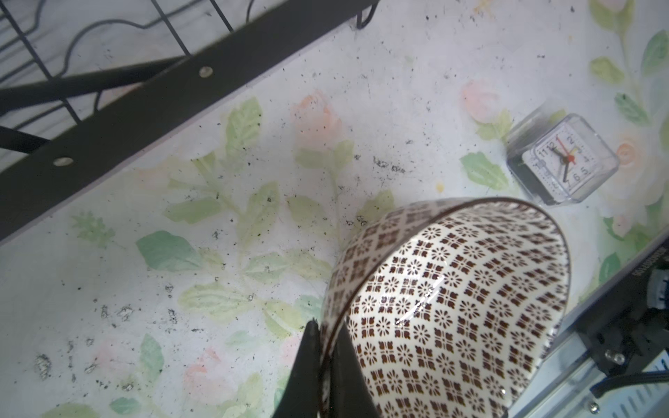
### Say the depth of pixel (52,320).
It's roughly 18.6 centimetres from the lens.

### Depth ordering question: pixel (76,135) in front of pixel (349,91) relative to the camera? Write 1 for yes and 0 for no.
1

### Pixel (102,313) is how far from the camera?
Depth: 19.0 centimetres.

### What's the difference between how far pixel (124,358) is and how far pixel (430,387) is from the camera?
6.3 centimetres behind.

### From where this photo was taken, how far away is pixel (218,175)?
The camera is 20.1 centimetres from pixel (218,175).

